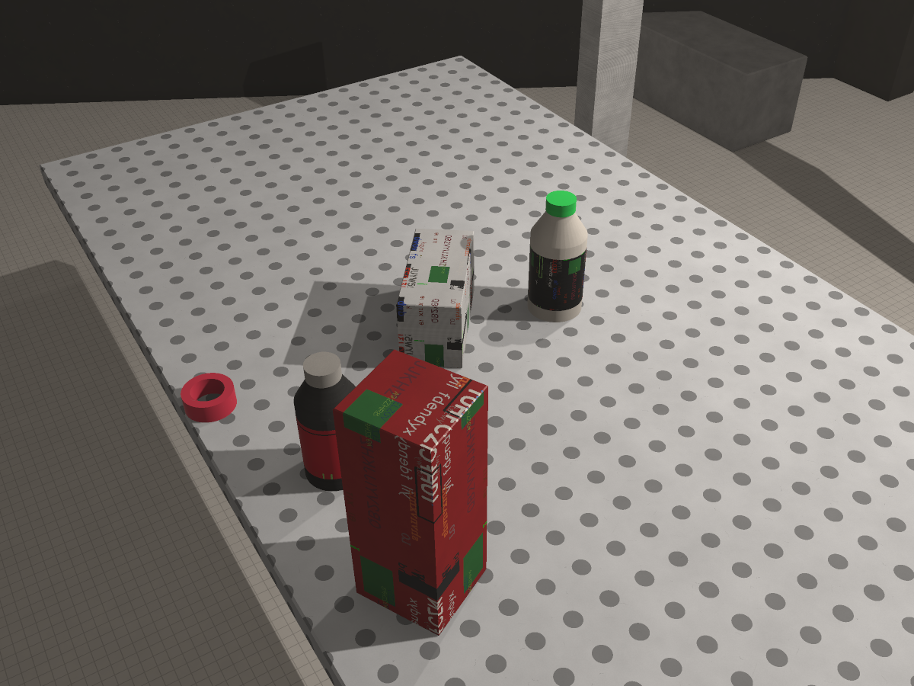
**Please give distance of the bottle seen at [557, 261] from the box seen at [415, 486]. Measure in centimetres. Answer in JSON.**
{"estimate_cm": 40.0}

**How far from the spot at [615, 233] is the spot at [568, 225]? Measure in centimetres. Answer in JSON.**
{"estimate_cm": 20.8}

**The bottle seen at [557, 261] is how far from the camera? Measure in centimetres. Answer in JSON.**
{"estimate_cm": 94.7}

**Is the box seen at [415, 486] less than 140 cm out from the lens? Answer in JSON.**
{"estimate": true}

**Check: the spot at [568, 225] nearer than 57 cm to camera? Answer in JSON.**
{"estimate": false}

